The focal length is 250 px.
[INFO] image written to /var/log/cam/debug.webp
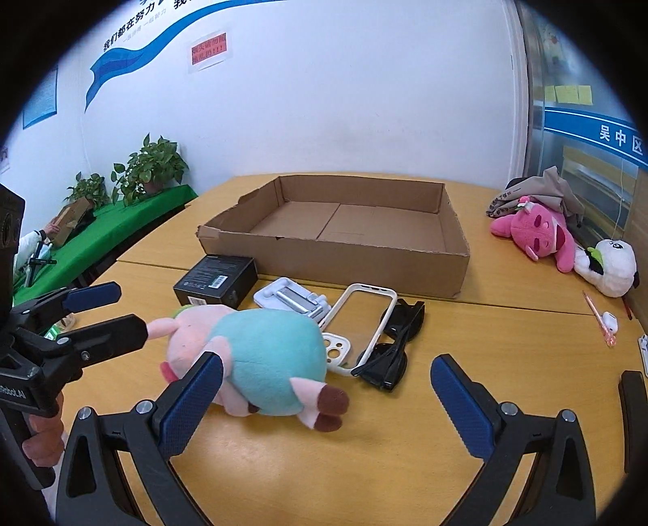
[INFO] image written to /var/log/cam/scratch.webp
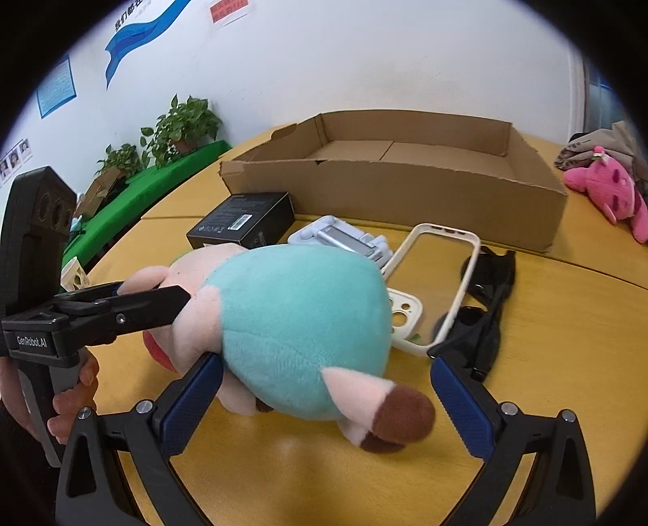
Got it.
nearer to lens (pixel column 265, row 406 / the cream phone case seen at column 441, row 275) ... Pixel column 265, row 406
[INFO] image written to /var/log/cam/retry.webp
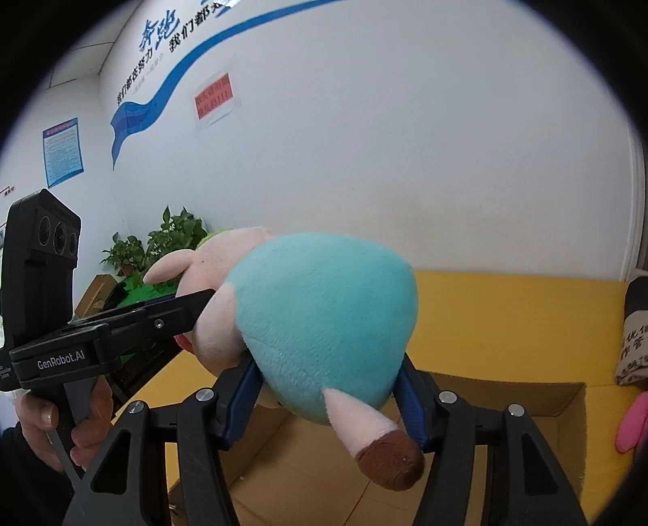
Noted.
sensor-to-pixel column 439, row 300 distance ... 55.8 centimetres
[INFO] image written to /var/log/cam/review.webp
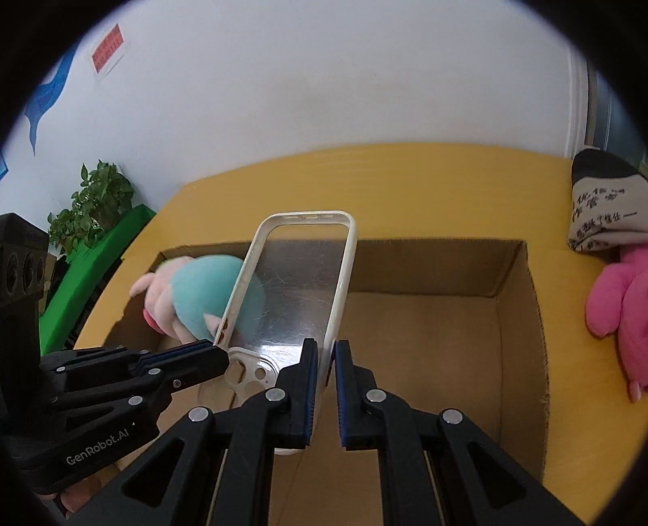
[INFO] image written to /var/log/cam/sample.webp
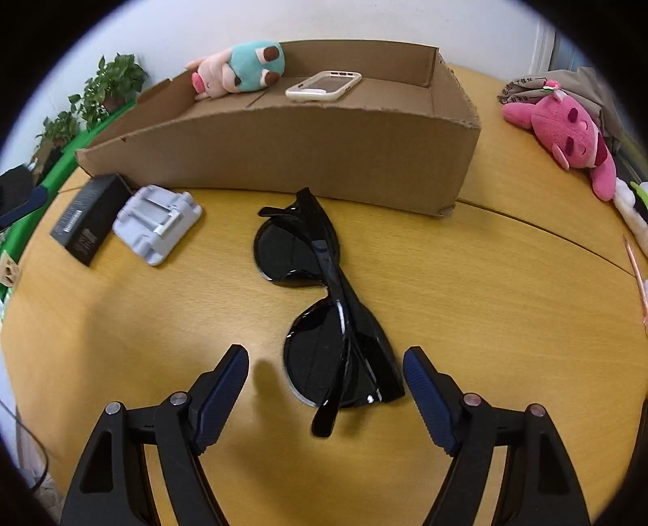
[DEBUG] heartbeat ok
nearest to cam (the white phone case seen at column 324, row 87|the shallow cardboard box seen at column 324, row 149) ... The shallow cardboard box
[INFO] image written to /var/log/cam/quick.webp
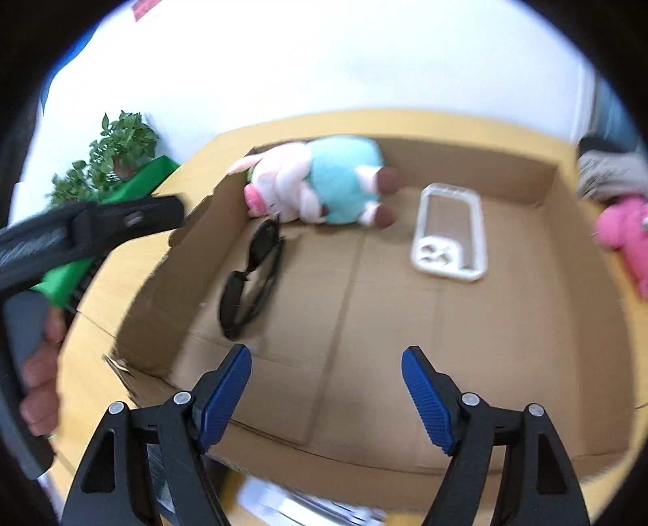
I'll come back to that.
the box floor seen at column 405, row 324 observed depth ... 21.7 centimetres
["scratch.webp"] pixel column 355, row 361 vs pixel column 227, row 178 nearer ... Pixel column 355, row 361
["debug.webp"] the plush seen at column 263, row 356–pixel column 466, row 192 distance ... 93.2 centimetres
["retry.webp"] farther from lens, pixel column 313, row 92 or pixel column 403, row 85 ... Pixel column 313, row 92
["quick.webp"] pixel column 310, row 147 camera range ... 25.1 centimetres
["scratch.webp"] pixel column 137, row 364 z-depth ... 19.7 centimetres
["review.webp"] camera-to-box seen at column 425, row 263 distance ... 21.9 centimetres
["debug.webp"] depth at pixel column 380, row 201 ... 61.1 centimetres
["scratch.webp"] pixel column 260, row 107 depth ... 95.0 centimetres
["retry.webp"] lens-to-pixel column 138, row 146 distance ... 106.5 centimetres
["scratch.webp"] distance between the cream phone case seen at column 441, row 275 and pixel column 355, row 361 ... 15.5 centimetres
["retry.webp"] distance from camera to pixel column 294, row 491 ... 23.9 centimetres
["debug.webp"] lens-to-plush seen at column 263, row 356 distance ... 17.8 centimetres
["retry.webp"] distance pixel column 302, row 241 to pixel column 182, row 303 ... 7.6 centimetres
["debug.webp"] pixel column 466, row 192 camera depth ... 79.3 centimetres
